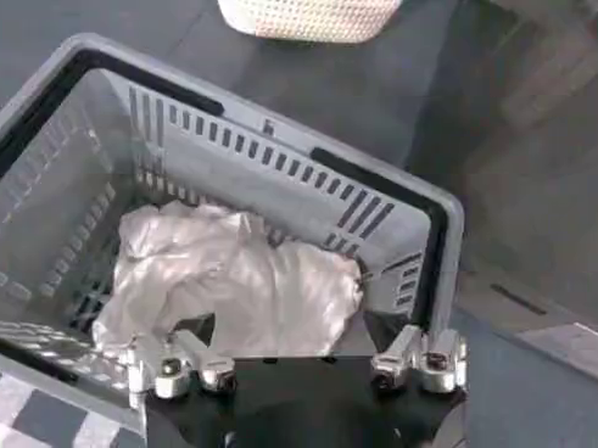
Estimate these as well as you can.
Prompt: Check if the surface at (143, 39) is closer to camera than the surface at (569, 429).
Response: no

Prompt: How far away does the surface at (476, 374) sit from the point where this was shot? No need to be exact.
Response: about 0.64 metres

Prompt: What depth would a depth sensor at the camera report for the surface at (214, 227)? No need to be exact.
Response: about 0.50 metres

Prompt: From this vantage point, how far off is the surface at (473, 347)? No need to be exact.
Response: about 0.66 metres

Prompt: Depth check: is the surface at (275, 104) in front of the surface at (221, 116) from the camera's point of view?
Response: no

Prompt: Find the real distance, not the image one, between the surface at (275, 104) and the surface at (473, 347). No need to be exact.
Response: about 0.53 metres

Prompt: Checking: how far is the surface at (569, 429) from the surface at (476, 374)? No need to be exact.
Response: about 0.16 metres

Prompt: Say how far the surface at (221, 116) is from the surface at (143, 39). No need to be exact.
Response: about 0.44 metres

